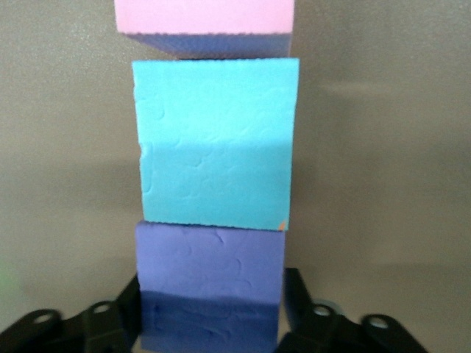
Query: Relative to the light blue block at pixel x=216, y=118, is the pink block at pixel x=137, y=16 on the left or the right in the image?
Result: left
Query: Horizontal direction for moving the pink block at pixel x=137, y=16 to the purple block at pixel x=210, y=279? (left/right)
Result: right
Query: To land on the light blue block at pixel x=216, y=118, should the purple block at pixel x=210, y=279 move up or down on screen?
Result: up
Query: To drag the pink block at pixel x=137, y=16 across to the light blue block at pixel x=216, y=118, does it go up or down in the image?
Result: down
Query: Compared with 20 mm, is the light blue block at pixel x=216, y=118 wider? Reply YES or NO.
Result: YES
